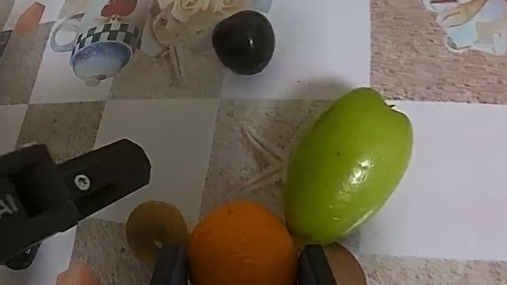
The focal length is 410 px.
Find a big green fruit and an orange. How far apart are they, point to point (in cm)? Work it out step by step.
Big green fruit: pixel (349, 160), depth ≈ 12.0 cm
Orange: pixel (241, 251), depth ≈ 11.6 cm
Difference across the image ≈ 4.2 cm
Depth difference = 12.0 − 11.6 = 0.4 cm
Straight-line distance = √(difference across the image² + depth difference²) = √(4.2² + 0.4²) = 4.2 cm
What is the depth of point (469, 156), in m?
0.139
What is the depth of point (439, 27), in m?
0.158
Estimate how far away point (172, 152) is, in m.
0.185
